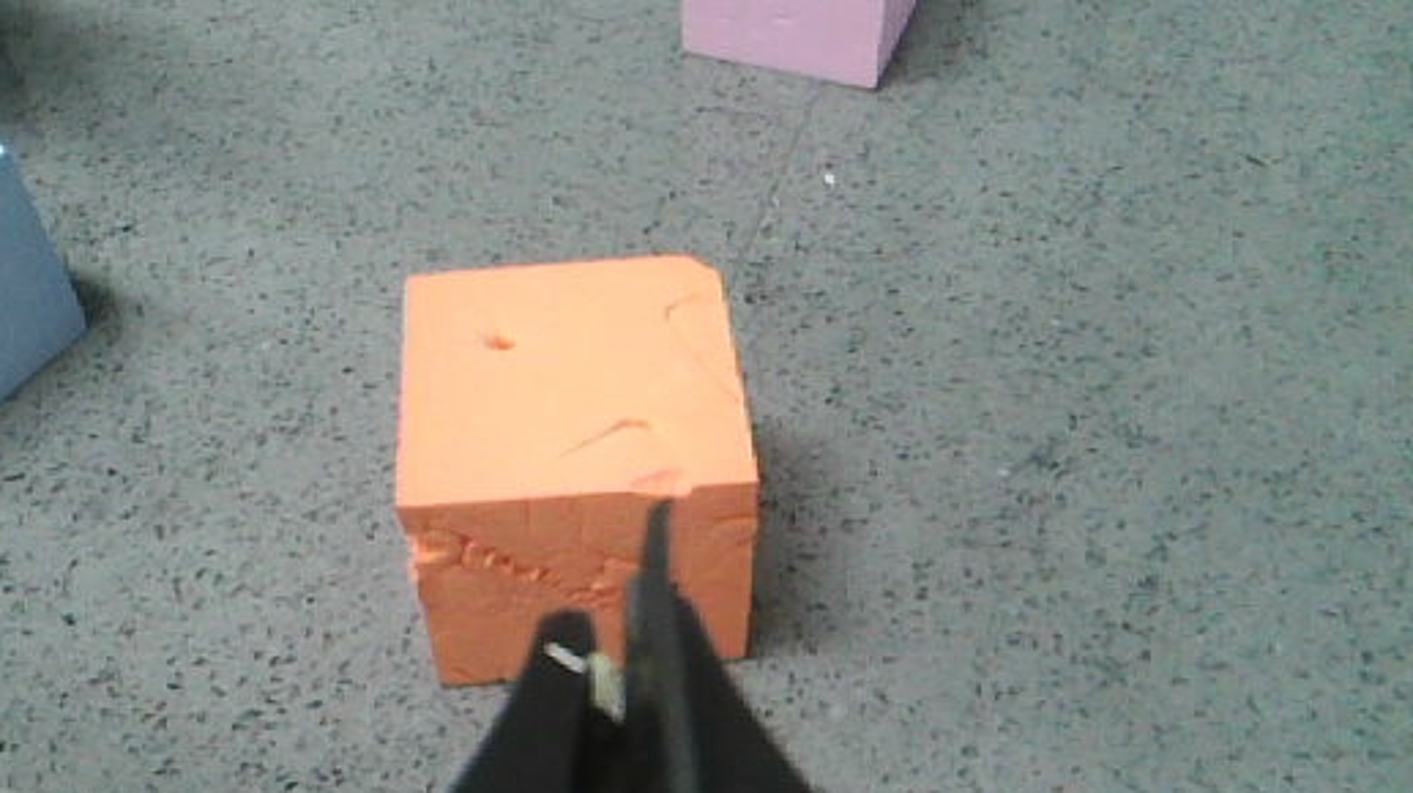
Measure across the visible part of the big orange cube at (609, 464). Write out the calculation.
Actual size ≈ 6.3 cm
Edges: (397, 484), (756, 451)
Size in pixels = sqrt((756 - 397)^2 + (484 - 451)^2) = 361 px
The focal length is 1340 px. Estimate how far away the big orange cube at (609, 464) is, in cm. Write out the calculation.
Distance from the camera = focal length * actual size / size in pixels = 1340 * 6.3 / 361 = 23.4 cm
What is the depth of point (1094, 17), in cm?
43.1
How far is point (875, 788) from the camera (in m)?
0.254
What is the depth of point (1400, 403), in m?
0.315
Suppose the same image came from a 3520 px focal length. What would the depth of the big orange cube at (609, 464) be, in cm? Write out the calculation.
Distance from the camera = focal length * actual size / size in pixels = 3520 * 6.3 / 361 = 61.4 cm
